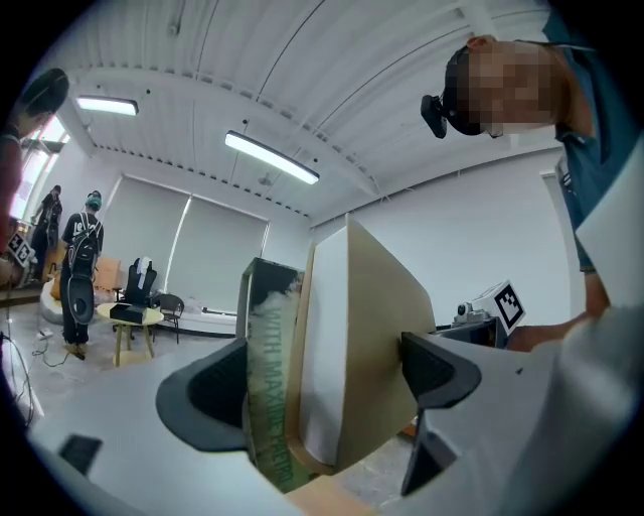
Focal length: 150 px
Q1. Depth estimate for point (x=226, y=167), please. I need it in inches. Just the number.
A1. 81.4

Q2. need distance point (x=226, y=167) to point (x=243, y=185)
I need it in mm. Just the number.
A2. 539

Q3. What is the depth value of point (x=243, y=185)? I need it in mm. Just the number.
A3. 2596

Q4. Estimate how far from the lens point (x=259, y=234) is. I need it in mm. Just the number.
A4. 3139

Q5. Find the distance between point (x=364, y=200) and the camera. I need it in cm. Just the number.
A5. 233.5

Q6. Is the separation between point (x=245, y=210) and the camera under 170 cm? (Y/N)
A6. N

